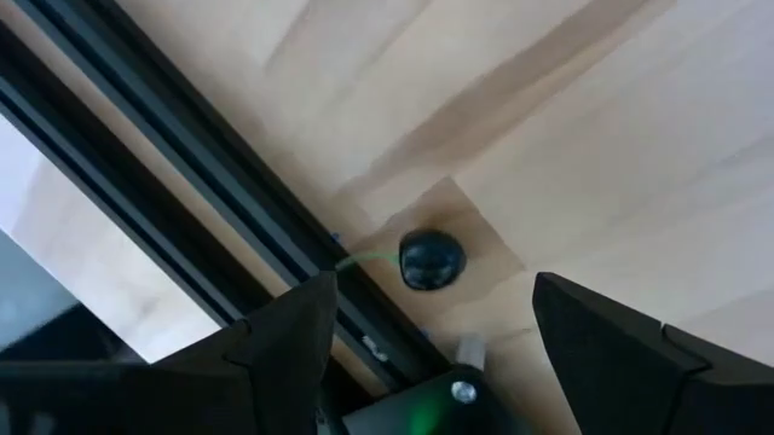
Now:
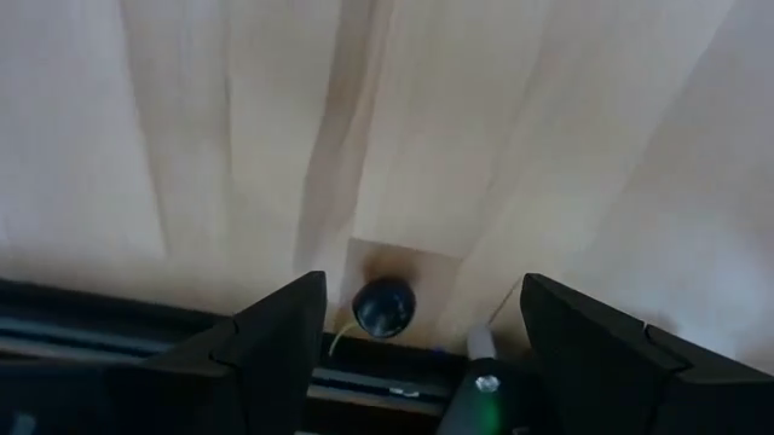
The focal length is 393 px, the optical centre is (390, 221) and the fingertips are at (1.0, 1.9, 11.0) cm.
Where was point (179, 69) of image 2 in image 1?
out of view
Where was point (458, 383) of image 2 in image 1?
[430, 377]
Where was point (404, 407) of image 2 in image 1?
[357, 363]
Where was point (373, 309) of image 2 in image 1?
[419, 255]
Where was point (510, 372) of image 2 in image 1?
[484, 394]
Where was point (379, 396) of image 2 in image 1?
[348, 337]
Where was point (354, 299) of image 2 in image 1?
[407, 234]
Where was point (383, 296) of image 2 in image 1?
[436, 250]
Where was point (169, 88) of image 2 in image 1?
out of view
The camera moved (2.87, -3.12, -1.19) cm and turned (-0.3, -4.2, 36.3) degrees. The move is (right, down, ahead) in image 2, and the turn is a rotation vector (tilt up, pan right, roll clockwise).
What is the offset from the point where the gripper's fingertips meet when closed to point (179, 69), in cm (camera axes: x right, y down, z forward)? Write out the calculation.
Match in image 1: out of view, so can't triangulate
Depth ≈ 10.8 cm
Right of the camera = (x - centre x) * depth / focal length = (179 - 390) * 10.8 / 393 = -5.8 cm
Down from the camera = (y - centre y) * depth / focal length = (69 - 221) * 10.8 / 393 = -4.2 cm
Offset = (right, down, depth) - fingertips = (-5.8, -4.2, 10.8) - (1.0, 1.9, 11.0) = (-6.8, -6.1, -0.2) cm
Would closing now pinch that exact spot? no
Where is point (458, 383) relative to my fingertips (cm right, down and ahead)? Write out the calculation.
Match in image 1: (430, 377)
Lens distortion: small
With the camera's turn undone = (430, 377) rotated by (0.3, 4.2, -36.3) degrees = (543, 314)
Parallax in x = 543 - 458 = 85 px
Pixels from centre = 543 - 390 = 153 px
Depth = (focal length * move right - pixels from centre * move ahead) / parallax = (393 * 2.87 - 153 * (-1.19)) / 85 = (1127.91 - (-182.07)) / 85 = 1309.98 / 85 = 15.4 cm
Right of the camera = (x - centre x) * depth / focal length = (458 - 390) * 15.4 / 393 = 2.7 cm
Down from the camera = (y - centre y) * depth / focal length = (383 - 221) * 15.4 / 393 = 6.3 cm
Offset = (right, down, depth) - fingertips = (2.7, 6.3, 15.4) - (1.0, 1.9, 11.0) = (1.7, 4.4, 4.4) cm
Would closing now pinch that exact spot? no
